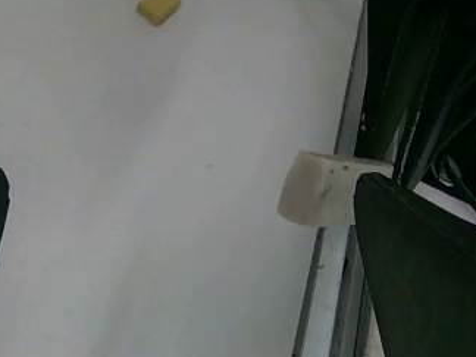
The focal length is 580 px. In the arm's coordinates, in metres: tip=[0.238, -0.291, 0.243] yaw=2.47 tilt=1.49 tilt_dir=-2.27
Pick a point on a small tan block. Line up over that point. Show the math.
Small tan block: at (163, 0)
Going straight down, the gripper lands at: (61, 355)
Offset right in the image ≈ 0.042 m
Offset up in the image ≈ 0.271 m
Image right, in the arm's axes = (cos(yaw), sin(yaw)) = (cos(2.47), sin(2.47)) = (-0.783, 0.622)
Image up, in the arm's axes = (-sin(yaw), cos(yaw)) = (-0.622, -0.783)
Move = offset right × image right + offset up × image up = 0.042 × (-0.783, 0.622) + 0.271 × (-0.622, -0.783) = (-0.201, -0.186) m
Target = tip + move = (0.238, -0.291) + (-0.201, -0.186) = (0.037, -0.477) m
Length of the move = √((-0.201)² + (-0.186)²) = 0.274 m
Lined up before moving (within 0.02 m)? 0.274 ≥ 0.02, so no
